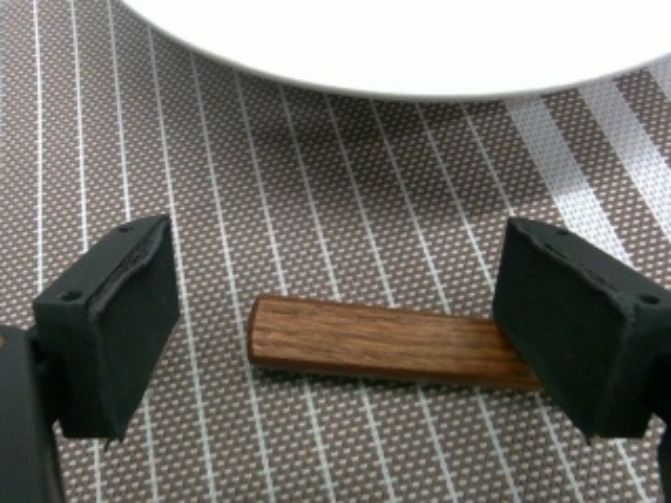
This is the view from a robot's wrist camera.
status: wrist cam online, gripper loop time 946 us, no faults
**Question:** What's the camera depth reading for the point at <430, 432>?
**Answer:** 10.4 centimetres.

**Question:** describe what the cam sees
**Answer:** A brown wooden piece lies between two black gripper fingers on a striped woven surface, with part of a white rounded dish at the top.

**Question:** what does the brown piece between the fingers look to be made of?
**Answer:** Wood, by the look of the grain

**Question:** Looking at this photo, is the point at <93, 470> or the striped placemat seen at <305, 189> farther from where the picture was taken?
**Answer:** The striped placemat seen at <305, 189>.

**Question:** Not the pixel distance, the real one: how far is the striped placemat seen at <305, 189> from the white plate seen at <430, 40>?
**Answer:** 4.9 centimetres.

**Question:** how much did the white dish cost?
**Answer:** Can't tell its price from a photo.

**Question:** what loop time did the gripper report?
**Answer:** 946 us

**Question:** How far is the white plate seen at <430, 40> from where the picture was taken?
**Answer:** 11.1 centimetres.

